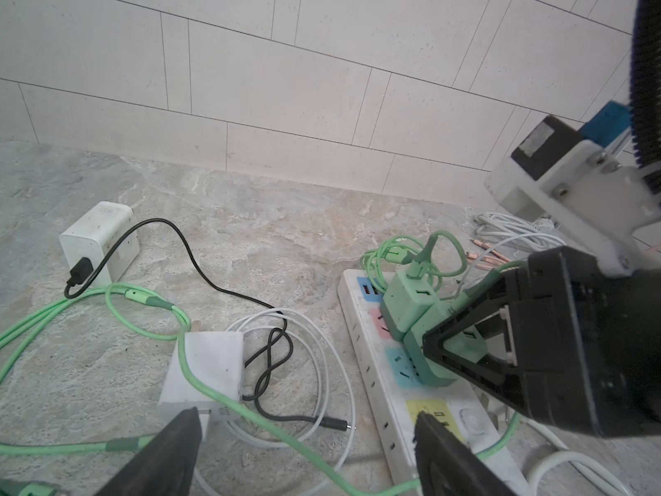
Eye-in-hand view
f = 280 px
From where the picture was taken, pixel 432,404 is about 0.206 m away.
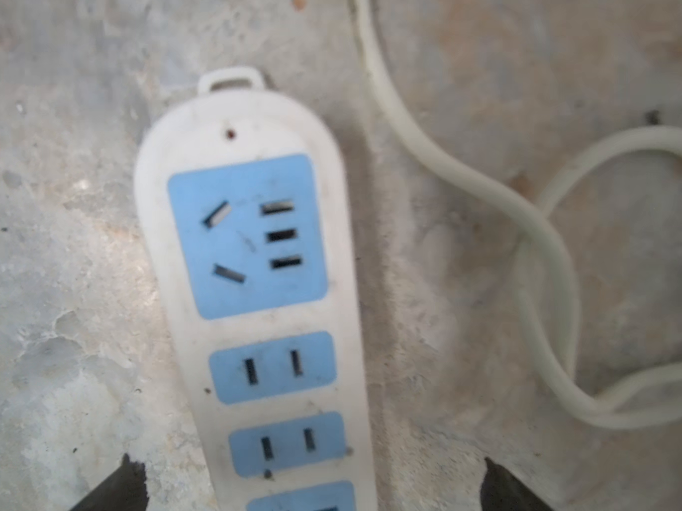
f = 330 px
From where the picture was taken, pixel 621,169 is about 0.130 m away.
